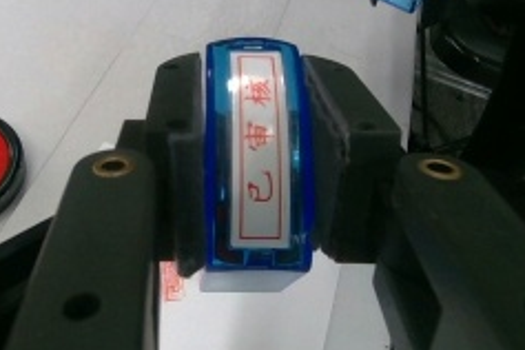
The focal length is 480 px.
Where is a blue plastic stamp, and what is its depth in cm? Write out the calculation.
Position in the image: (258, 131)
Edges: (207, 164), (311, 166)
Span in pixels = √((311 − 207)² + (166 − 164)²) = 104 px
True span ≈ 2.0 cm
Distance = focal length × true span / span in pixels = 480 × 2.0 / 104 = 9.2 cm
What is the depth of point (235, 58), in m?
0.095
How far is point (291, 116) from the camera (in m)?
0.091
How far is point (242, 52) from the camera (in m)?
0.096
